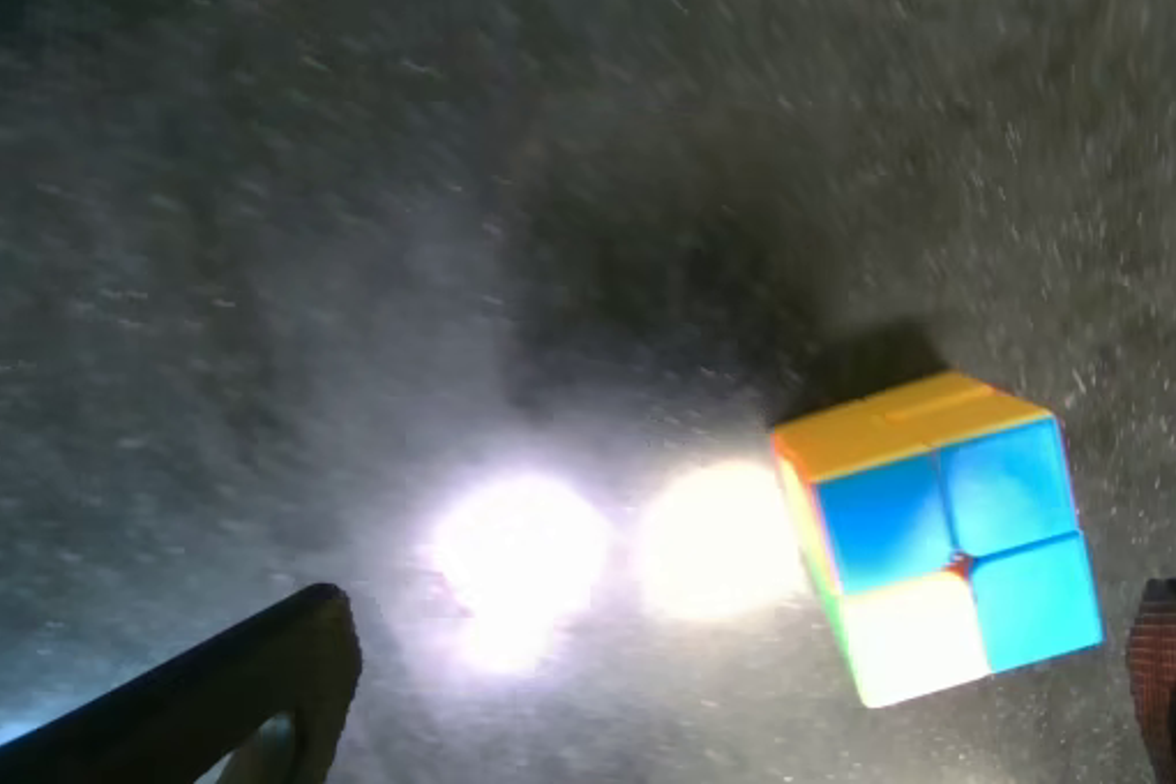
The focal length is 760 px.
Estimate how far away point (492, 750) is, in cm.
20.7
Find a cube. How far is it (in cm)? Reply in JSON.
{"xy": [923, 469], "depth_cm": 14.7}
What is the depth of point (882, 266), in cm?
19.3
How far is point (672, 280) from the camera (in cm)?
19.1
